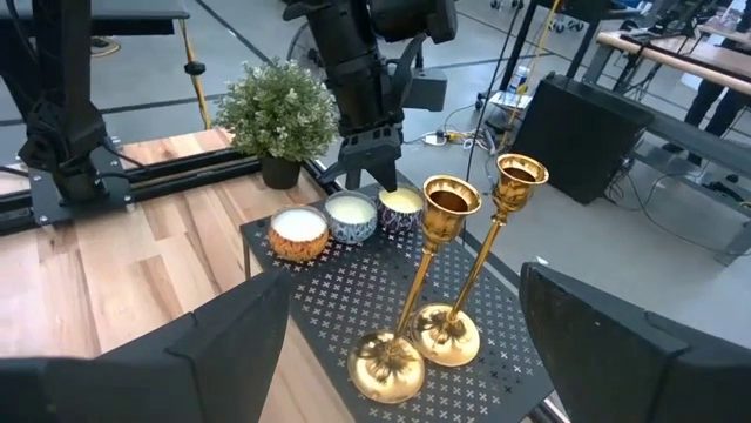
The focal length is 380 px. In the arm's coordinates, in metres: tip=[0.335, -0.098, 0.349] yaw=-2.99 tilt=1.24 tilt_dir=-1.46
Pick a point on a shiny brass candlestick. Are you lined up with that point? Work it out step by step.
Shiny brass candlestick: at (384, 358)
Going straight down, the gripper lands: below the picture
Error right in the picture ≈ 0.028 m
Error up in the picture ≈ 0.098 m
Picture right, in the arm's axes = (cos(yaw), sin(yaw)) = (cos(-2.99), sin(-2.99)) = (-0.989, -0.151)
Picture up, in the arm's axes = (-sin(yaw), cos(yaw)) = (0.151, -0.989)
Move = error right × picture right + error up × picture up = 0.028 × (-0.989, -0.151) + 0.098 × (0.151, -0.989) = (-0.013, -0.101) m
Goal = tip + move = (0.335, -0.098) + (-0.013, -0.101) = (0.322, -0.199) m
Length of the move = √((-0.013)² + (-0.101)²) = 0.102 m
Lined up (within 0.02 m)? 0.102 ≥ 0.02, so no
